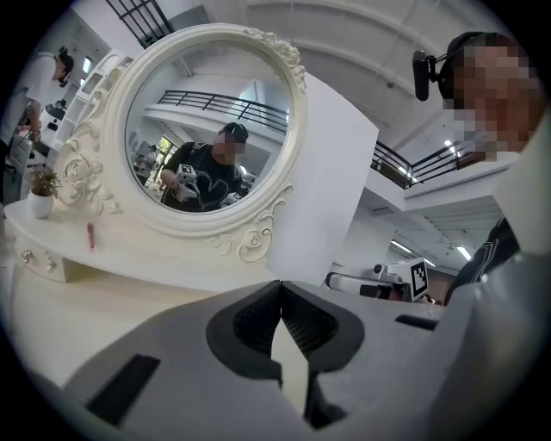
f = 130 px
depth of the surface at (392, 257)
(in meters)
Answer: roughly 3.857 m
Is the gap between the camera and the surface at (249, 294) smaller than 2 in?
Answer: no
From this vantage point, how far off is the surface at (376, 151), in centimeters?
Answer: roughly 249.3 cm
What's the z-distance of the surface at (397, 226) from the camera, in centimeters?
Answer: roughly 336.3 cm
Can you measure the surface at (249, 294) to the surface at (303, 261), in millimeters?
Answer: roughly 694 mm
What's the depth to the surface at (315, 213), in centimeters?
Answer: roughly 72.3 cm
